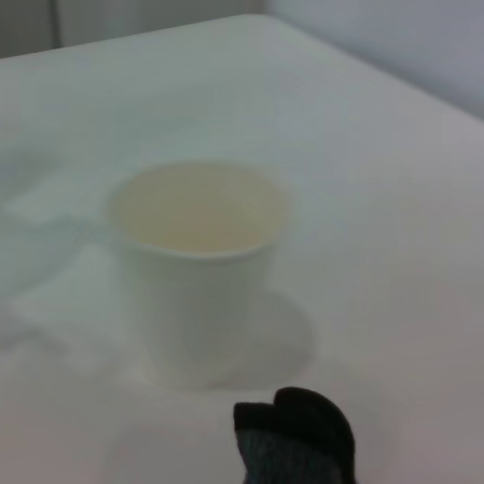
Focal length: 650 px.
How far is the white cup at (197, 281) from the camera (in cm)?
30.5
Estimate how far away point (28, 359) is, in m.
0.323
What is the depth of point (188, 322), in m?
0.275
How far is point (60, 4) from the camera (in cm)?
159.9
